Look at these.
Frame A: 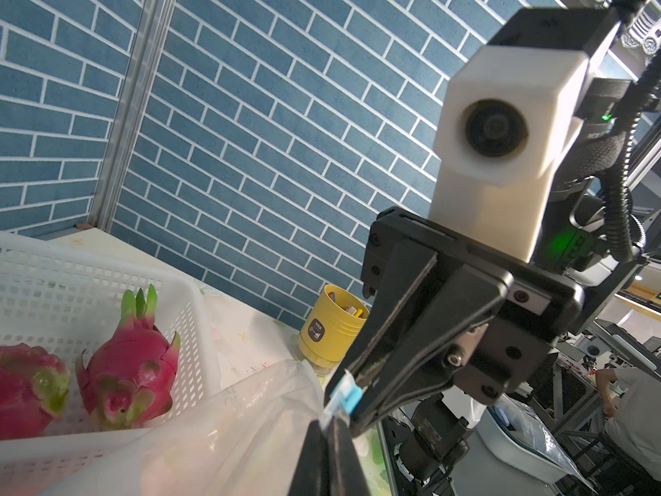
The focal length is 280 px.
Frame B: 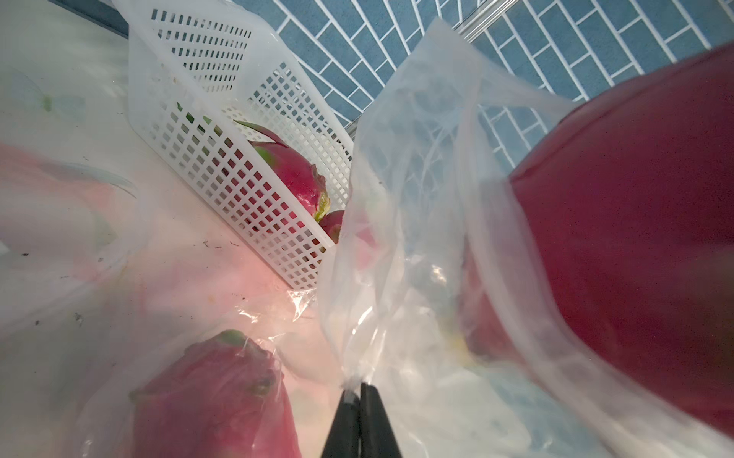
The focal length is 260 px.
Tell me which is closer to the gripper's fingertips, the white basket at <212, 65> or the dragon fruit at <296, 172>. dragon fruit
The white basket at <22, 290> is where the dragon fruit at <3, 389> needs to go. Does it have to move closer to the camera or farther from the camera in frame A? farther
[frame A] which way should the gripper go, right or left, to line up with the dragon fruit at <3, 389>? left
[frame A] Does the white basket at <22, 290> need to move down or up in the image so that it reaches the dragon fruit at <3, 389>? down
